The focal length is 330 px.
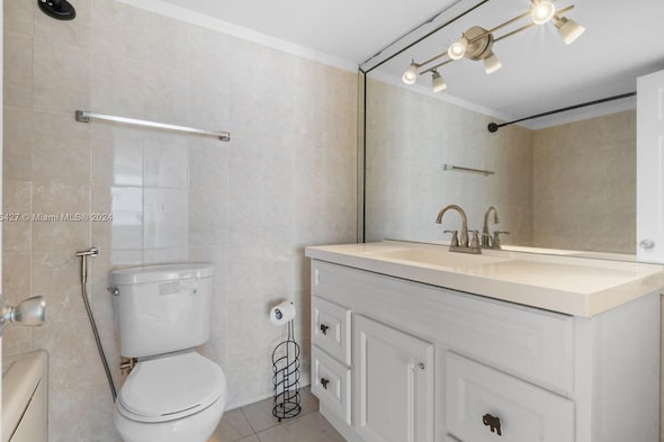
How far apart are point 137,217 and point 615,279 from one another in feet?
5.96

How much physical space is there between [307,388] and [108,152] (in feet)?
5.51

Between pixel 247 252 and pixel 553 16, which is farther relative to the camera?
pixel 247 252

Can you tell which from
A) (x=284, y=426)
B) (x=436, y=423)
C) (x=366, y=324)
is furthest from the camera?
(x=284, y=426)

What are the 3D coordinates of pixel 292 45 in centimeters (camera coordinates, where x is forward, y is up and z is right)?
(196, 104, -24)

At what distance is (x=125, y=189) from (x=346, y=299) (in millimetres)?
1125

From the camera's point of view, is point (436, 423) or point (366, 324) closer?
point (436, 423)

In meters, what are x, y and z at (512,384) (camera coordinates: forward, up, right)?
(0.92, -0.44, 0.49)

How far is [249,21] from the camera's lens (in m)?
1.76

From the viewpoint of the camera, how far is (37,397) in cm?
126

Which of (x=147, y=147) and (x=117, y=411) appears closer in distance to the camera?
(x=117, y=411)

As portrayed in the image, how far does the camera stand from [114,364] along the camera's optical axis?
4.95ft

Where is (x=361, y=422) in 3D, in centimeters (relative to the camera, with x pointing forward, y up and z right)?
(143, -86, 13)

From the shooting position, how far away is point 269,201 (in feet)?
6.24

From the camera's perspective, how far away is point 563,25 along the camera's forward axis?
4.16 feet

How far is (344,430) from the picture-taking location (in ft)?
5.21

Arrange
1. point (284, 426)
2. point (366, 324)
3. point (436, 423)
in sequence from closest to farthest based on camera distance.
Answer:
point (436, 423), point (366, 324), point (284, 426)

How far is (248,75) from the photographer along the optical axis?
1.84 metres

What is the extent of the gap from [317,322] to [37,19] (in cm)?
178

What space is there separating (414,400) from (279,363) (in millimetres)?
990

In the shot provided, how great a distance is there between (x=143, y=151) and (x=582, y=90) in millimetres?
1864

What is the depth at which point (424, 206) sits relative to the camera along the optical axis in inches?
75.2

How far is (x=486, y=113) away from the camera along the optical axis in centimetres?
161
